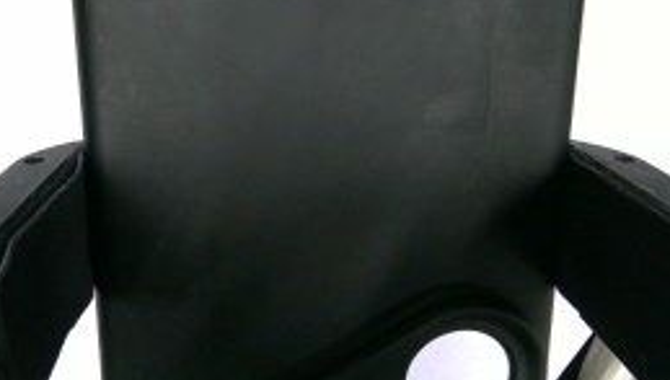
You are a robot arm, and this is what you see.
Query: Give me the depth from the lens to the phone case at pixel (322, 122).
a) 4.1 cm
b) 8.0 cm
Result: b)
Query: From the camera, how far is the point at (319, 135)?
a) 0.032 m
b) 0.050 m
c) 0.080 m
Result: c)
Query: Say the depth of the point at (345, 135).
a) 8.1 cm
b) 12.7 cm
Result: a)
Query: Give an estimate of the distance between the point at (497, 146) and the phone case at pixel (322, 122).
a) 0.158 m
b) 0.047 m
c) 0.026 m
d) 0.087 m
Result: c)
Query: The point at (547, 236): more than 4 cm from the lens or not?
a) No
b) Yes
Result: b)
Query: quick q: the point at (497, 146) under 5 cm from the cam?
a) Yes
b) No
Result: b)
